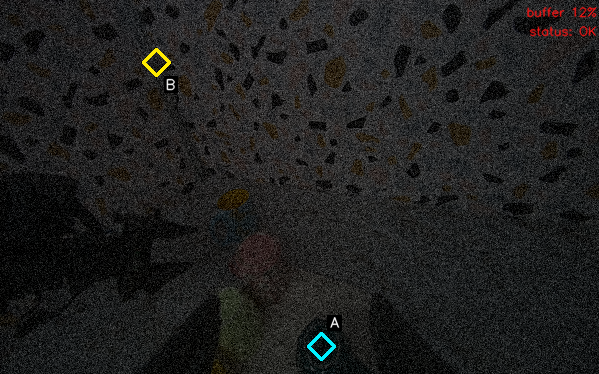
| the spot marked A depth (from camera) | 0.26 m |
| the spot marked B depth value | 0.68 m |
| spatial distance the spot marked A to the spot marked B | 0.85 m |
